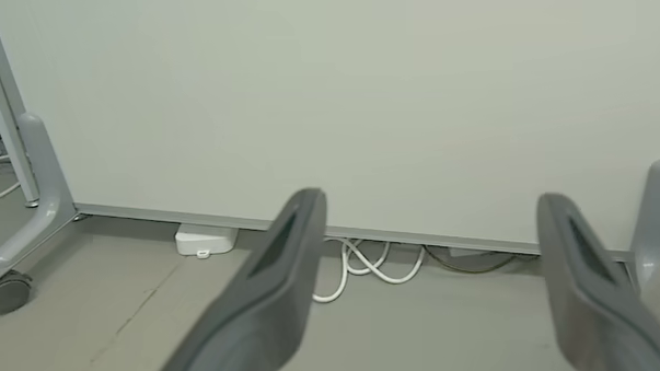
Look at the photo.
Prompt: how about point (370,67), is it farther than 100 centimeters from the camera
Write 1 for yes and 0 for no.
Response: 0

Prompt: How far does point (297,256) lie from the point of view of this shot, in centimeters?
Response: The depth is 9.0 centimeters.

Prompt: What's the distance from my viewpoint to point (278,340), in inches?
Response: About 3.4 inches.

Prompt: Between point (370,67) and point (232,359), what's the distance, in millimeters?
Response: Roughly 659 millimeters.

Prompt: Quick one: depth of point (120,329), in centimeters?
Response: Around 83.4 centimeters.

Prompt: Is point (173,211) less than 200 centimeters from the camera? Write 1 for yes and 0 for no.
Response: 1

